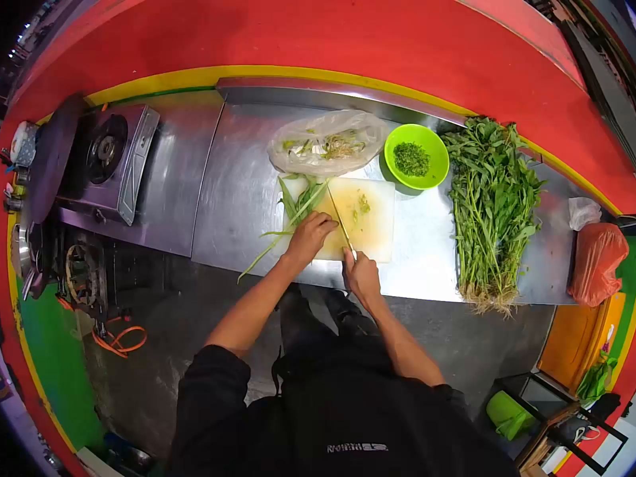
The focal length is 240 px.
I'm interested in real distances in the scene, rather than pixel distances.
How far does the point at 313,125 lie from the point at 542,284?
93.9 centimetres

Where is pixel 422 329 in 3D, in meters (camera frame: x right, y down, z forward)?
(0.704, 0.622, 1.466)

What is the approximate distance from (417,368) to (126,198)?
83.4 cm

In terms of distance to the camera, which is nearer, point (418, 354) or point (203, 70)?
point (418, 354)

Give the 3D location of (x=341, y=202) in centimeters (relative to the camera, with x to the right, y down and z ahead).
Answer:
(5.8, -9.0, 59.5)

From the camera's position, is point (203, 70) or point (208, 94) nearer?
point (203, 70)

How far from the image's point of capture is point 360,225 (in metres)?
0.593

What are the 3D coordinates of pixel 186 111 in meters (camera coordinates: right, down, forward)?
(-0.428, -0.403, 0.619)

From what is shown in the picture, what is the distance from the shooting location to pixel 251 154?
0.601 metres

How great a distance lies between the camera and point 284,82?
1.760ft

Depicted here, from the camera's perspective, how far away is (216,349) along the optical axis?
0.323m

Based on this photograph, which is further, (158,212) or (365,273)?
(158,212)

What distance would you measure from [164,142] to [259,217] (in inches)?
17.09

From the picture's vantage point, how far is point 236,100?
0.602 m

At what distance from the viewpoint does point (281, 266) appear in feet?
1.575

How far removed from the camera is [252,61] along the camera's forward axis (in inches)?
19.45

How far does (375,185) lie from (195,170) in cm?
50.1

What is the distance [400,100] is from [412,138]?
11.2 centimetres

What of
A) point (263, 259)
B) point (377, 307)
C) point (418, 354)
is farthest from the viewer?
point (263, 259)

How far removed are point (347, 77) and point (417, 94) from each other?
0.593ft

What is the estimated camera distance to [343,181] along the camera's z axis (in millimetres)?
598

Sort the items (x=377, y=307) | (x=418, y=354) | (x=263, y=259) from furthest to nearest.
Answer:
(x=263, y=259) > (x=377, y=307) > (x=418, y=354)

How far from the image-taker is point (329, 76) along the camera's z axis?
0.511 m
